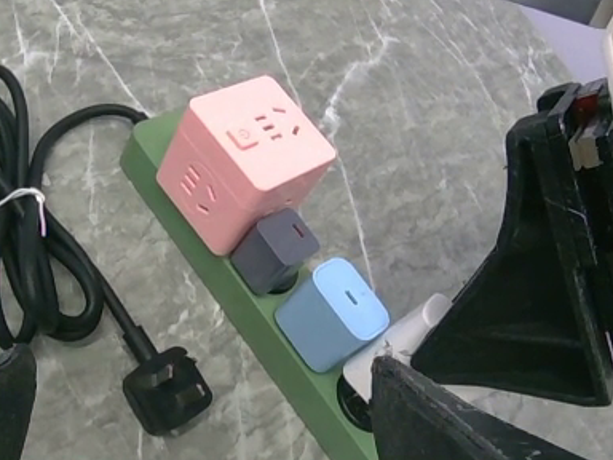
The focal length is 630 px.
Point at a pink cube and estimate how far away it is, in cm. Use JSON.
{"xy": [245, 160], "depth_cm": 29.2}
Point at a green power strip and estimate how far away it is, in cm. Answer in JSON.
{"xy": [312, 392], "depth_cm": 32.6}
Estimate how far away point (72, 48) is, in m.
0.408
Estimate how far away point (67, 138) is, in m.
0.373
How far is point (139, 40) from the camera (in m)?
0.436
